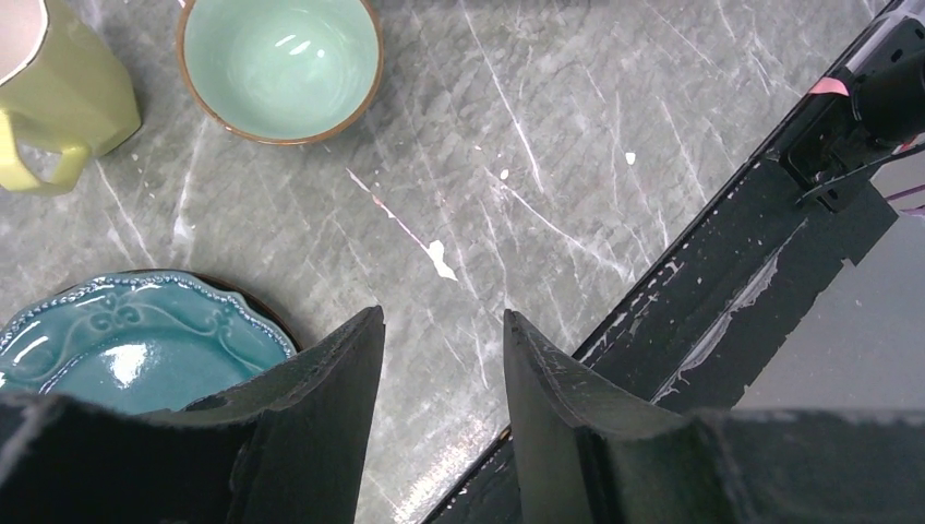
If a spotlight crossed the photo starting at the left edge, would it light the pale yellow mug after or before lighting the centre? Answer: before
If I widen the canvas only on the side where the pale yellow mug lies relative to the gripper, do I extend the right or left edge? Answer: left
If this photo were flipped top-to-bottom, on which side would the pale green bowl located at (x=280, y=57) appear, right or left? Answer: left
